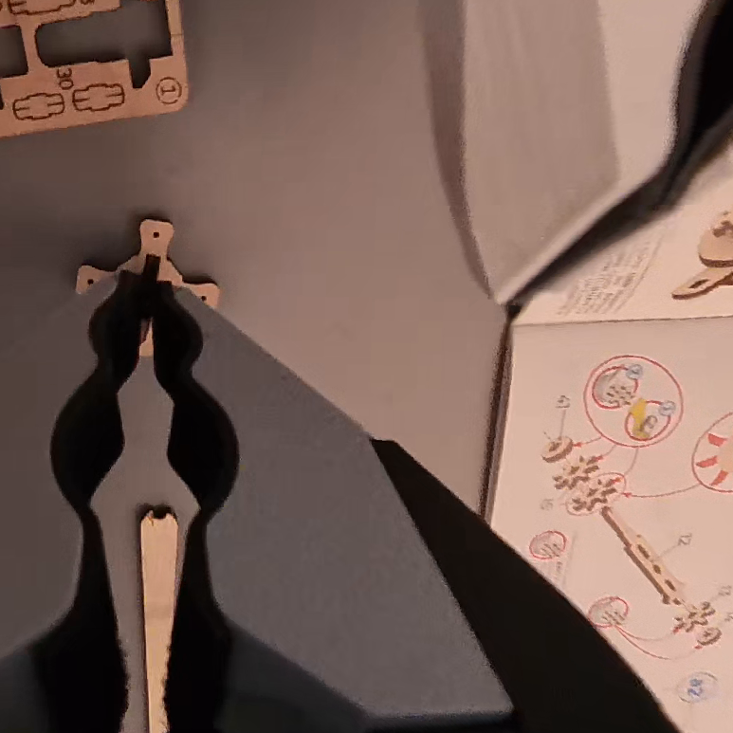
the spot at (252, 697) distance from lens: 6.9 centimetres
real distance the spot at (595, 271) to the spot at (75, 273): 10.4 centimetres
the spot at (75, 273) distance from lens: 14.9 centimetres
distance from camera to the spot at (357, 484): 9.1 centimetres
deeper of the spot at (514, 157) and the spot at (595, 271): the spot at (595, 271)
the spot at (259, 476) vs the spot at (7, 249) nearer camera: the spot at (259, 476)
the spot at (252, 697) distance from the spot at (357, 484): 2.9 centimetres
